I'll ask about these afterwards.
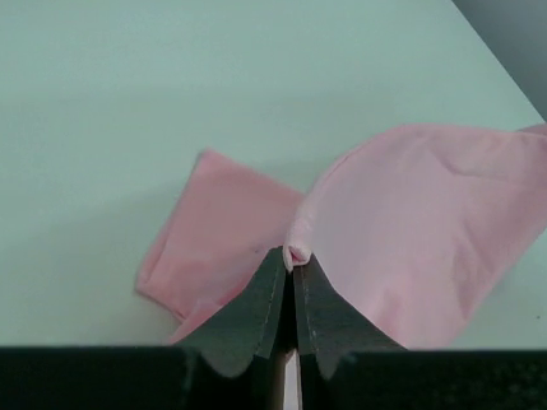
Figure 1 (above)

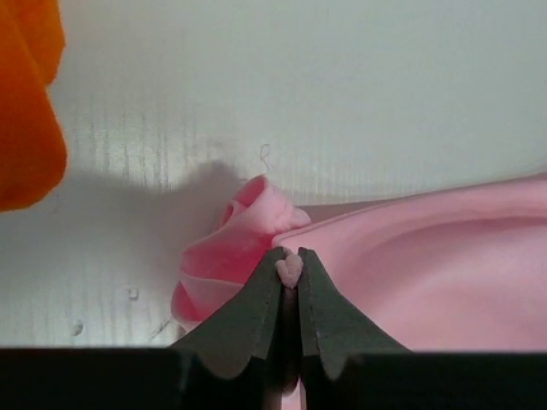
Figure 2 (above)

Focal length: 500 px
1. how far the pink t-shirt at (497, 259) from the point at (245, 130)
18.9 cm
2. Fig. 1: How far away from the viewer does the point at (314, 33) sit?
60.6 cm
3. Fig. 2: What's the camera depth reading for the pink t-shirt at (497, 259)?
29.1 cm
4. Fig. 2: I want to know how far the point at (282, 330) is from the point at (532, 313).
28.6 cm
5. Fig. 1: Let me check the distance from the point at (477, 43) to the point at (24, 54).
58.4 cm
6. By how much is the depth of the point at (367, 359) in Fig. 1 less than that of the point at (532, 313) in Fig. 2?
29.6 cm
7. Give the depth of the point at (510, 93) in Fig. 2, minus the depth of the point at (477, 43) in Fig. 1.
-43.9 cm
